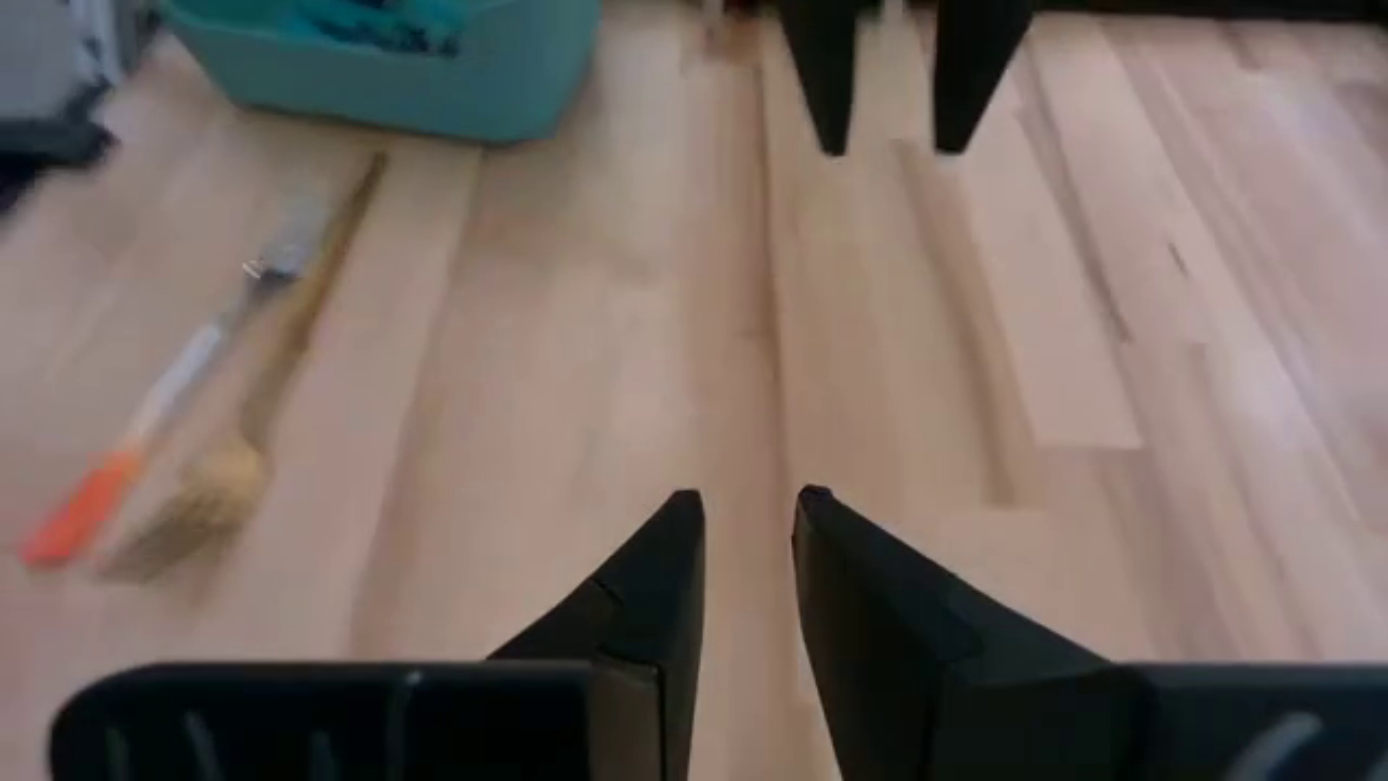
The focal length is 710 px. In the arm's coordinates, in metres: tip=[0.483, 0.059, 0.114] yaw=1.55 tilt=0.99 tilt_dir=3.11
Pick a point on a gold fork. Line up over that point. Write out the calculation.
Gold fork: pixel (272, 376)
Where the gripper would land: (715, 699)
Offset right in the picture ≈ -0.166 m
Offset up in the picture ≈ 0.111 m
Picture right, in the arm's axes = (cos(yaw), sin(yaw)) = (cos(1.55), sin(1.55)) = (0.021, 1.000)
Picture up, in the arm's axes = (-sin(yaw), cos(yaw)) = (-1.000, 0.021)
Move = offset right × picture right + offset up × picture up = -0.166 × (0.021, 1.000) + 0.111 × (-1.000, 0.021) = (-0.114, -0.164) m
New position = tip + move = (0.483, 0.059) + (-0.114, -0.164) = (0.369, -0.105) m
Length of the move = √((-0.114)² + (-0.164)²) = 0.200 m
Already lined up (within 0.02 m)? 0.200 ≥ 0.02, so no
